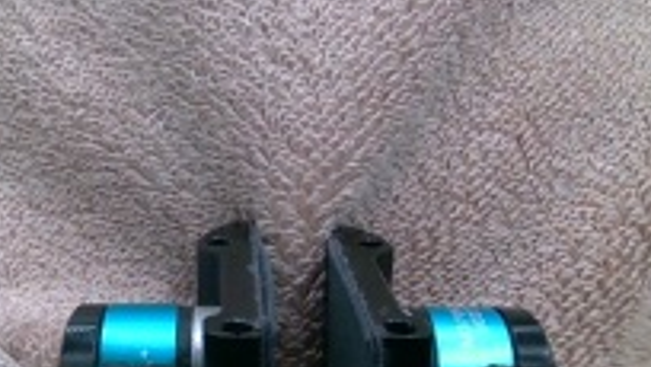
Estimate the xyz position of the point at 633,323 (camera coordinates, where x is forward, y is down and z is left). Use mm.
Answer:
(123, 24, -51)

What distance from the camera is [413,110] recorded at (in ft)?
0.453

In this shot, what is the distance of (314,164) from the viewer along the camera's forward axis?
120 mm

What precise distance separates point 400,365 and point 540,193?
6.7 centimetres

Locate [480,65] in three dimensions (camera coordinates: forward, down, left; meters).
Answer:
(0.155, -0.024, -0.032)

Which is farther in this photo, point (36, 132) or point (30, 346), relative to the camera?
point (36, 132)

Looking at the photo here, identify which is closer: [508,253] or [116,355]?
[116,355]

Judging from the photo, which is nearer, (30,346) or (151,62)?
(30,346)

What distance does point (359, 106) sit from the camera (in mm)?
129

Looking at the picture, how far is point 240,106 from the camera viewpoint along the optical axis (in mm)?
125

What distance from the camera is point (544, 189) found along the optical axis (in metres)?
0.136

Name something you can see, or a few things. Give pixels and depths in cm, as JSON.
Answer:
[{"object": "towel", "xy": [435, 71], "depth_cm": 14.5}]

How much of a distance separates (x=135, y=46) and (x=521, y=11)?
86mm

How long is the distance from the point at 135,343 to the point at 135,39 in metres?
0.078

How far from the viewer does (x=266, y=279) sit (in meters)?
0.093

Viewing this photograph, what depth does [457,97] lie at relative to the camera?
0.150 meters

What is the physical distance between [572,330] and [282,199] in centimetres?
5.3

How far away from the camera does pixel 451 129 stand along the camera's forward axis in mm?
145
